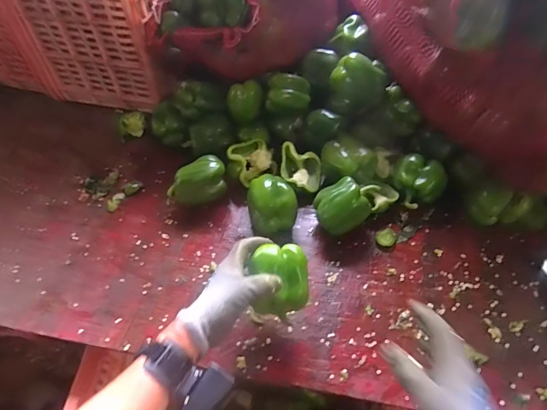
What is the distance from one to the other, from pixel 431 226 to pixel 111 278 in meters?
0.521

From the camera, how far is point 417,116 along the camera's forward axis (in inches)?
26.48

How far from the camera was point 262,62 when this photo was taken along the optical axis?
0.700 metres

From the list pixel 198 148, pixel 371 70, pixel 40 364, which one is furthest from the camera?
pixel 40 364

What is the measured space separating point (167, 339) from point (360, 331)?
27.5cm

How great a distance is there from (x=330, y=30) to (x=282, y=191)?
1.312 ft

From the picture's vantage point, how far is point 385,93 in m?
0.675

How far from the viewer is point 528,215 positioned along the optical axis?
2.085ft

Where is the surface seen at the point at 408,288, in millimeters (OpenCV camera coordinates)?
(201, 125, 569)

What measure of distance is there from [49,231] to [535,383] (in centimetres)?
75.4

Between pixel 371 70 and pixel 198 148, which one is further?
pixel 198 148

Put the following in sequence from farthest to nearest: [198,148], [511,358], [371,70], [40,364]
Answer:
[40,364], [198,148], [371,70], [511,358]

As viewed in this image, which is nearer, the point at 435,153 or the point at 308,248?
the point at 308,248

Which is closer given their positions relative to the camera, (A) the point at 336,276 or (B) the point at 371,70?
(A) the point at 336,276

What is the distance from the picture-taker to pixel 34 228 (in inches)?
25.60

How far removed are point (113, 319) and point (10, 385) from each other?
54.1cm

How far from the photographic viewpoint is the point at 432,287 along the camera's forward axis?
0.570 metres

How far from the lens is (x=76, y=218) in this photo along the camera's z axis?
665mm

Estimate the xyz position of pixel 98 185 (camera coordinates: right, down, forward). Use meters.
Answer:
(-0.326, -0.036, 0.709)

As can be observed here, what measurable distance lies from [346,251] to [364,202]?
0.276ft

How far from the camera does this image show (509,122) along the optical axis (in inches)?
21.17

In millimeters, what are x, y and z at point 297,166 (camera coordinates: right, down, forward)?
(45, -72, 710)

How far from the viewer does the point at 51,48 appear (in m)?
0.823
